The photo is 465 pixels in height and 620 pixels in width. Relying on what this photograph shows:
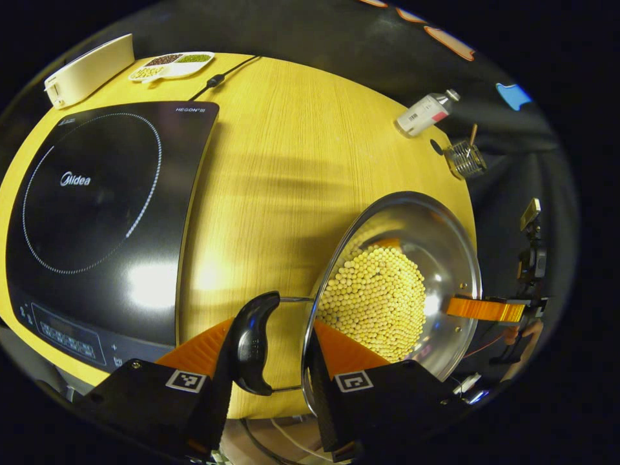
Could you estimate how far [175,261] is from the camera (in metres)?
0.14

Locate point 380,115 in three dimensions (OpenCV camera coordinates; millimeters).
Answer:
(167, -286, 365)

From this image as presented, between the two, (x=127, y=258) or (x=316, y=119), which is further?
(x=316, y=119)

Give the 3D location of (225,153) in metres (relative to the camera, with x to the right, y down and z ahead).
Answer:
(-0.097, -0.110, 0.217)

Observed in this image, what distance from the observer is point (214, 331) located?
0.346ft

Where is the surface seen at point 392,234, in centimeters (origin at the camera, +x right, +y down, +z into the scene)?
(9.2, 0.2, 21.7)

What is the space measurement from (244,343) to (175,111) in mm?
256

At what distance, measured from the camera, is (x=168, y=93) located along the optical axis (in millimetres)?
191

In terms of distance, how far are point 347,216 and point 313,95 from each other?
0.865 ft

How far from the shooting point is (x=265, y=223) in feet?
0.72

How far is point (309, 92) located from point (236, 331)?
1.351 feet

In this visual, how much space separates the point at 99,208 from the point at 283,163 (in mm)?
216

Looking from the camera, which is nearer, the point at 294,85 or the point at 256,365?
the point at 256,365

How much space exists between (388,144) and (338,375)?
0.40 meters

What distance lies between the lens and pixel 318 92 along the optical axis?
31.0cm

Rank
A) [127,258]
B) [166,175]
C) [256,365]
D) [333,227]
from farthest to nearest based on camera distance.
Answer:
[333,227] → [166,175] → [127,258] → [256,365]

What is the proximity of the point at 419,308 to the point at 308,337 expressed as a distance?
19.1cm

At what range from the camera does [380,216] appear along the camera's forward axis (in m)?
0.18

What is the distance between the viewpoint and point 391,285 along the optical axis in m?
0.22

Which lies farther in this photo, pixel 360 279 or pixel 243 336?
pixel 360 279

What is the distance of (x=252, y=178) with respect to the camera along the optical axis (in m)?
0.22

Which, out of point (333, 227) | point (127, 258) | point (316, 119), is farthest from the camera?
point (316, 119)

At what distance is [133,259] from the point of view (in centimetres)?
12.0
